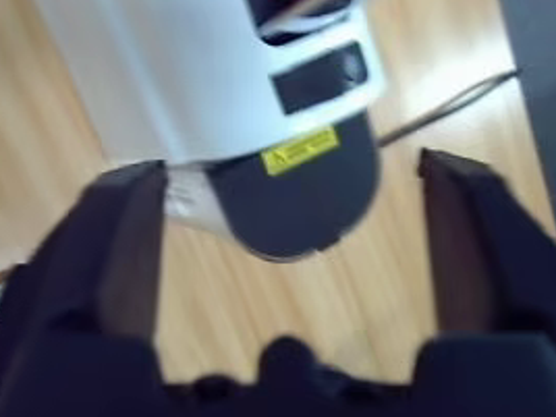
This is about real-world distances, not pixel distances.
The spot at (299,335) and the spot at (272,235) are 9.1 in apart.
When the spot at (266,306) and the spot at (17,90) are compared by camera distance, the farther is the spot at (266,306).
The camera is separated from the spot at (299,335) by 20.8 in.
